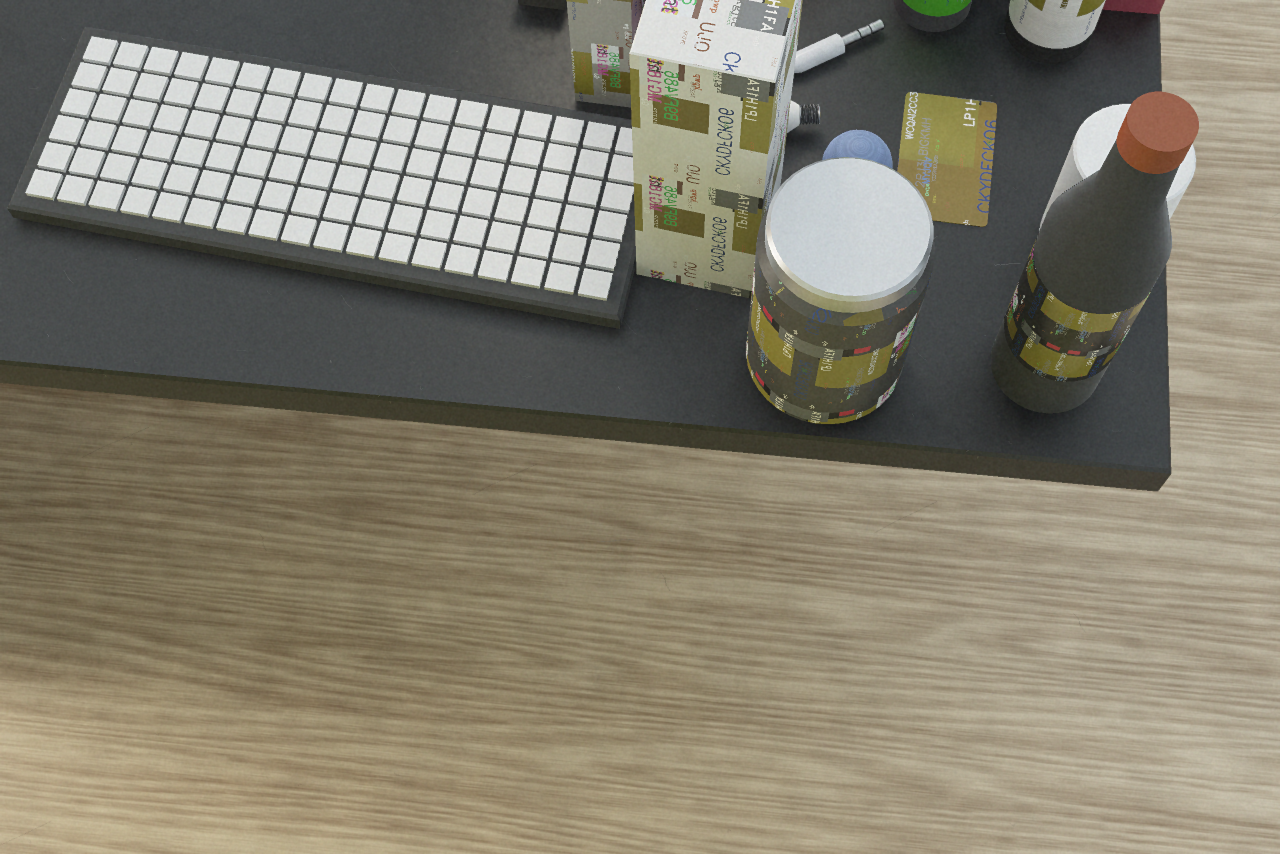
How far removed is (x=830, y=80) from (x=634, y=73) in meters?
0.257

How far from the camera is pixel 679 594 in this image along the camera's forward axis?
157.5 cm

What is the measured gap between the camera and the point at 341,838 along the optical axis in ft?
4.874

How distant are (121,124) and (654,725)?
798mm

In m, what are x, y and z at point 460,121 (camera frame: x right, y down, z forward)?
(-0.104, -0.177, 0.943)

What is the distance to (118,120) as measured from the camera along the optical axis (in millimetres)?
948

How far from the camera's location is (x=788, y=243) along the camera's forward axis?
2.511ft

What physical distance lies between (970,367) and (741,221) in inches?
6.21

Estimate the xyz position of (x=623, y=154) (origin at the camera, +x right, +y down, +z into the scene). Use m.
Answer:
(-0.009, -0.157, 0.936)

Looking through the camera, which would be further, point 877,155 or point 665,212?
point 877,155

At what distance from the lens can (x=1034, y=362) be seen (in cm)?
83.9

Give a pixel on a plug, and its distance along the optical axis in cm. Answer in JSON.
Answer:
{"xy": [832, 47], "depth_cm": 96.7}

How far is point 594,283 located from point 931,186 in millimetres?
206

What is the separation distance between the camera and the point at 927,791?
1.495m

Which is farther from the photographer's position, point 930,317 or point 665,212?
point 930,317

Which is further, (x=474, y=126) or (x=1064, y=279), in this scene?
(x=474, y=126)

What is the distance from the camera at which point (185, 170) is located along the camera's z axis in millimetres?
932

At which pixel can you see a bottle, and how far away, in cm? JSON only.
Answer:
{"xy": [1094, 263], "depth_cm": 74.7}

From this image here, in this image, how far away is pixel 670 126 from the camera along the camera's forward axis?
778 mm
